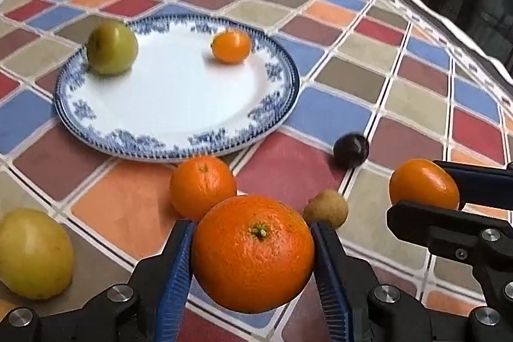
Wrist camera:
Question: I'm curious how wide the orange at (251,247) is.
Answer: 3.7 cm

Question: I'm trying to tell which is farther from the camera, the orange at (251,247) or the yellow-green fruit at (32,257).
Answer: the yellow-green fruit

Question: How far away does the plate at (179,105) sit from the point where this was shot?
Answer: 27.6 cm

